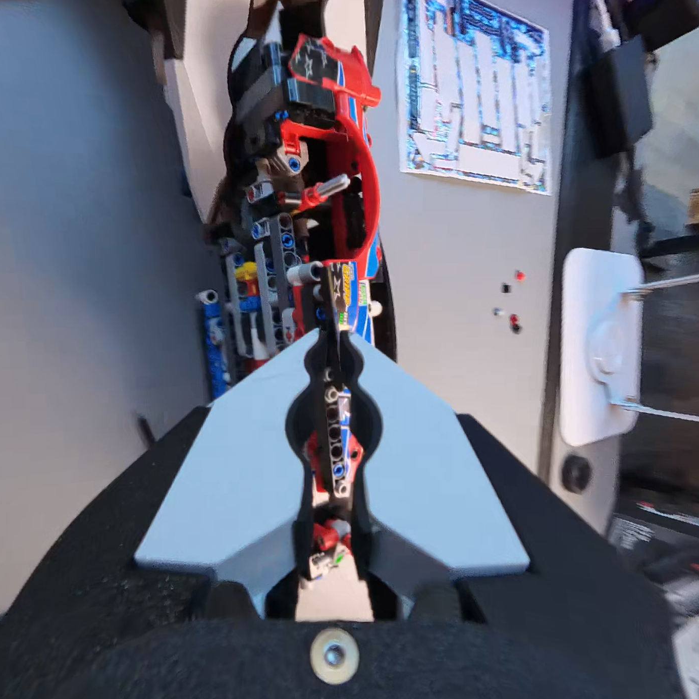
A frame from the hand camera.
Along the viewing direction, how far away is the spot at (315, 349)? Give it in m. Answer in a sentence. In this image, the depth of the spot at (315, 349) is roughly 0.122 meters.
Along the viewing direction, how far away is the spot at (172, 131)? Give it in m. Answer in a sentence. In this image, the depth of the spot at (172, 131) is roughly 0.248 meters.
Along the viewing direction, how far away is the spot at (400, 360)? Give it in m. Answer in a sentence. In this image, the depth of the spot at (400, 360) is roughly 0.341 meters.
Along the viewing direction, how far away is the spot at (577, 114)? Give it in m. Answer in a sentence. In this image, the depth of the spot at (577, 114) is roughly 0.468 meters.
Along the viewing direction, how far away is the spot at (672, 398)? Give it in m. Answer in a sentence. In this image, the depth of the spot at (672, 398) is roughly 2.203 meters.
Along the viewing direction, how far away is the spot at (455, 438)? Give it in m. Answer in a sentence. In this image, the depth of the spot at (455, 438) is roughly 0.087 meters.
